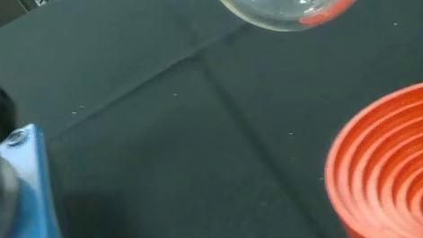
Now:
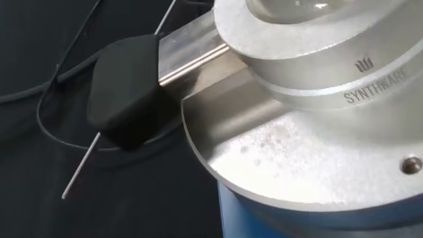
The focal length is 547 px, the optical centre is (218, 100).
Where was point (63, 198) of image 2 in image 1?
out of view
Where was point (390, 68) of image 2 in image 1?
out of view
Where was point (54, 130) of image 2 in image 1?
out of view
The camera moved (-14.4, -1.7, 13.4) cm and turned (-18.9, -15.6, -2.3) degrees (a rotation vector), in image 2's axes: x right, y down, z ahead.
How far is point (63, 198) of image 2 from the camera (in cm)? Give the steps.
Match in image 1: out of view, so can't triangulate
Depth by eye ≈ 37.6 cm
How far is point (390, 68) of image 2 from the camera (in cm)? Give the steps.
Match in image 1: out of view, so can't triangulate
Depth by eye ≈ 15.6 cm
